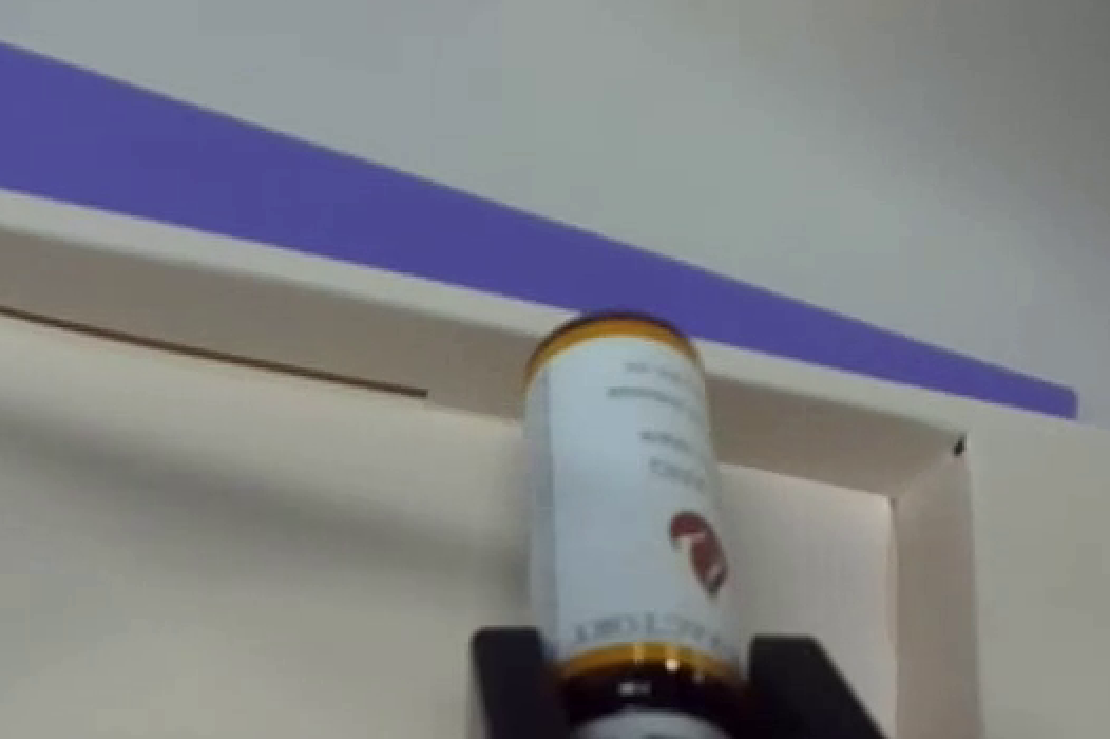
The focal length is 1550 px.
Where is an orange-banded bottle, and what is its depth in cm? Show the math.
Location: (625, 539)
Edge pixels: (541, 631), (734, 604)
Size in pixels = √((734 - 541)² + (631 - 604)²) = 195 px
Real size ≈ 2.2 cm
Distance from the camera = focal length · real size / size in pixels = 1550 · 2.2 / 195 = 17.5 cm
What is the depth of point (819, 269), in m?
0.28
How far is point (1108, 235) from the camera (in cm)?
29.8
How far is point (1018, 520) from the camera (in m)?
0.24
